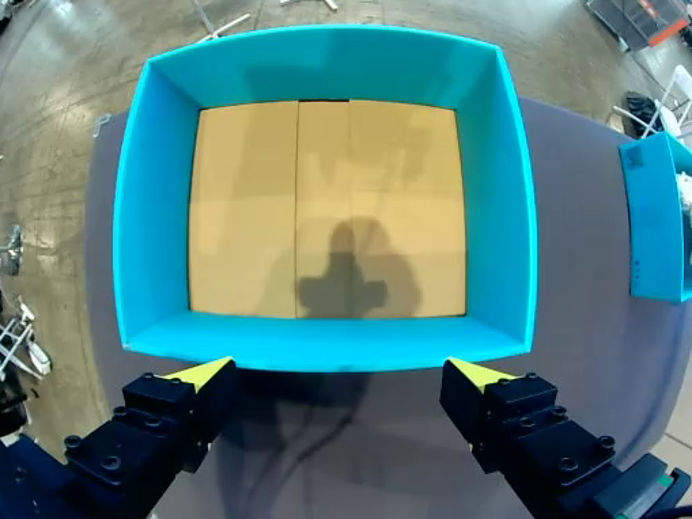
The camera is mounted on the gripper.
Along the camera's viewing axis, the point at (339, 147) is 33.4 cm out.
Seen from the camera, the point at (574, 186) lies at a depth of 34.9 cm.
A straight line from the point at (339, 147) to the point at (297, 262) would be 15.0 cm long.
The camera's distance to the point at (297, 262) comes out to 33.6 cm.
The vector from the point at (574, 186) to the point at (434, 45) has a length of 33.0 cm.
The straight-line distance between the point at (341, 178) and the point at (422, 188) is 9.9 cm.
